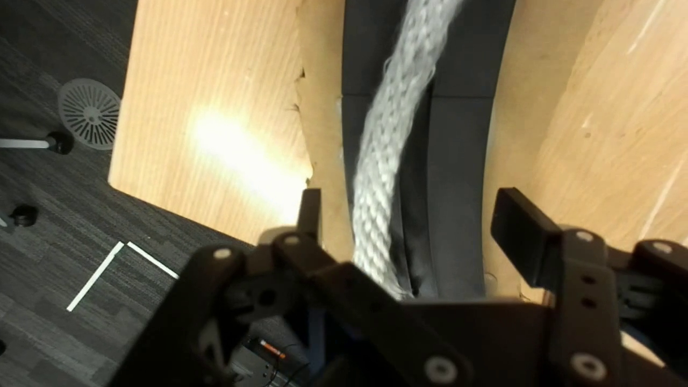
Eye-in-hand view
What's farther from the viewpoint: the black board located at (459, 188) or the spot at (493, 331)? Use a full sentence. Looking at the black board located at (459, 188) and the spot at (493, 331), the one further back is the black board located at (459, 188).
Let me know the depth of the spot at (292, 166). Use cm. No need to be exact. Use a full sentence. The distance from the camera to the spot at (292, 166) is 27 centimeters.
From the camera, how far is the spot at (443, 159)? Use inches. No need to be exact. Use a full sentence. The z-distance from the camera to the spot at (443, 159) is 7 inches.
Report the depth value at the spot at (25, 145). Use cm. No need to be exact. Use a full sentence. The depth of the spot at (25, 145) is 117 centimeters.
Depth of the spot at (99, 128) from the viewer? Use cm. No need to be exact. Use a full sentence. From the viewpoint of this photo, the spot at (99, 128) is 123 centimeters away.
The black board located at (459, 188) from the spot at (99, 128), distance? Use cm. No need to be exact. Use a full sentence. The straight-line distance between the black board located at (459, 188) and the spot at (99, 128) is 135 centimeters.
